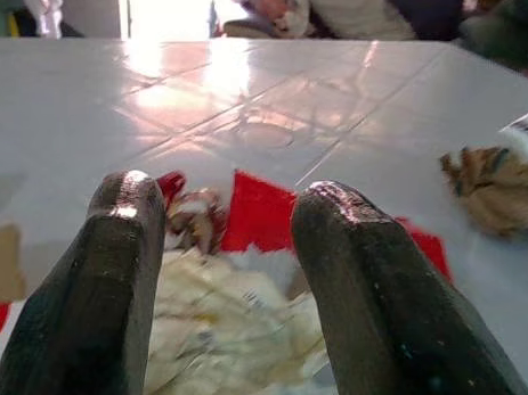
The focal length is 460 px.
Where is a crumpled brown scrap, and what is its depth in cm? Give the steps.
Location: (502, 192)
Edges: (492, 235), (512, 150)
Span in pixels = √((512 - 492)² + (235 - 150)²) = 87 px
Actual span ≈ 5.1 cm
Distance = focal length · actual span / span in pixels = 460 · 5.1 / 87 = 27.0 cm
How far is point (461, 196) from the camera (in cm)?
28.4
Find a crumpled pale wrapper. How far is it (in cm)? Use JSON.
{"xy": [229, 342], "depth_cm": 16.2}
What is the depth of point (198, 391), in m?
0.149
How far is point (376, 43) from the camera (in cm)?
81.5
